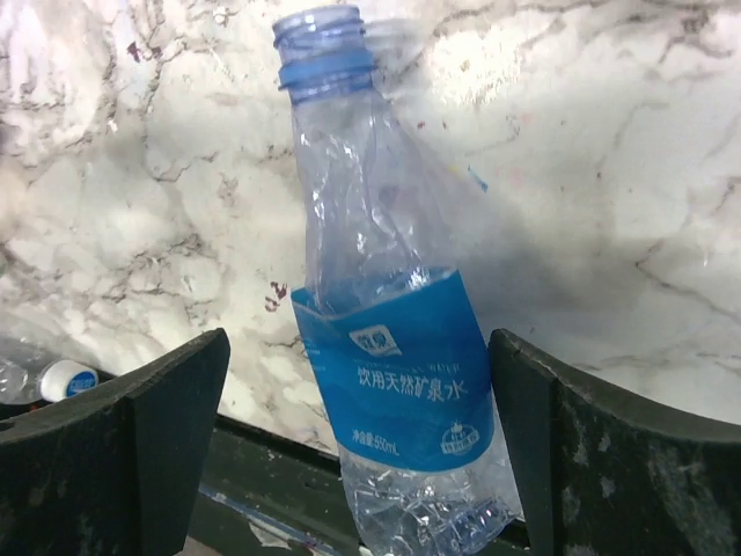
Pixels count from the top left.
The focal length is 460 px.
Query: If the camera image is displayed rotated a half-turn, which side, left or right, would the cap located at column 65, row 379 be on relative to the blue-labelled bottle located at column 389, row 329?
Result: right
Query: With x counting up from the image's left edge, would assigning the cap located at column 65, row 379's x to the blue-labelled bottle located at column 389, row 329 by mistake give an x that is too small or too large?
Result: too small
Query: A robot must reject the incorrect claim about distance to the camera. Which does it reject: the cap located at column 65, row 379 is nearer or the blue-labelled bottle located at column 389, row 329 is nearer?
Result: the cap is nearer
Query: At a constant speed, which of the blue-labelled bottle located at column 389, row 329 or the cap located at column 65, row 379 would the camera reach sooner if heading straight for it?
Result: the blue-labelled bottle
